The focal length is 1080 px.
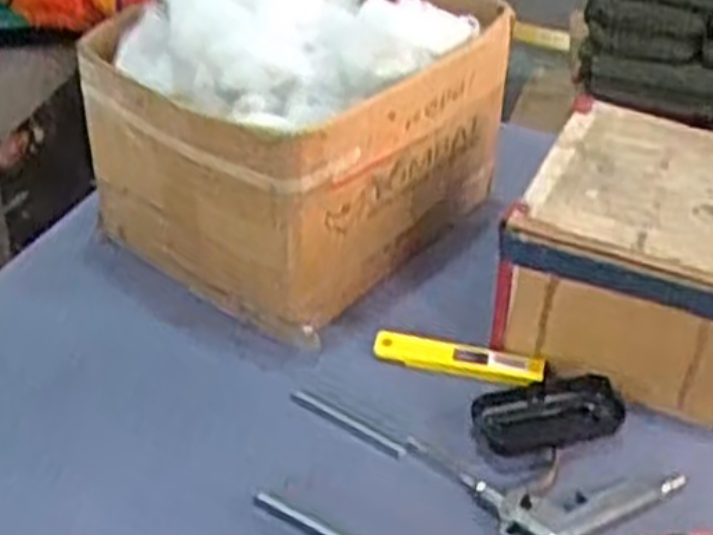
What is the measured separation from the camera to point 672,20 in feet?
6.624

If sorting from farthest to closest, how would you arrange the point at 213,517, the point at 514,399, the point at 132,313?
the point at 132,313
the point at 514,399
the point at 213,517

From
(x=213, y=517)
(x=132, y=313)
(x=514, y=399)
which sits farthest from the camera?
(x=132, y=313)

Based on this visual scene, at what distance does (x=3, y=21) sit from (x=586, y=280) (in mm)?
1470

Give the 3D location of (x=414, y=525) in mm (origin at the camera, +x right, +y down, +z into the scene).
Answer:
(39, 172, 721)

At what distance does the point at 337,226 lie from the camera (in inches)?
32.85

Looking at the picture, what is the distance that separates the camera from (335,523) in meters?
0.731

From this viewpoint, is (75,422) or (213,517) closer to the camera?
(213,517)

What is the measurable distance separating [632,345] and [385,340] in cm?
19.3

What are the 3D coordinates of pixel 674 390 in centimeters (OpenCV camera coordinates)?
(23.9, 9.2, 81.0)

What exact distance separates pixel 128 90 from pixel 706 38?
4.828 ft

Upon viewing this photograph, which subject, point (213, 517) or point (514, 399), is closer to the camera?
point (213, 517)

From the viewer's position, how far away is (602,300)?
2.553 feet

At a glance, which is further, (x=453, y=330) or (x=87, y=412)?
(x=453, y=330)

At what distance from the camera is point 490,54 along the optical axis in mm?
908

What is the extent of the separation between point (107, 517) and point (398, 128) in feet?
1.200

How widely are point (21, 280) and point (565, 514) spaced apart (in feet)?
1.820

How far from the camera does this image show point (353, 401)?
83.2cm

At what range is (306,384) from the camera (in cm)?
84.4

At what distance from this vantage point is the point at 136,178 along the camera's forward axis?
2.951 ft

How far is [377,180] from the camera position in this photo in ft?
2.846

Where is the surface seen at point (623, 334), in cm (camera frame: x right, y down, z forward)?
(19.6, 4.9, 79.1)

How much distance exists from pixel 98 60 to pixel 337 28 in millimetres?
196
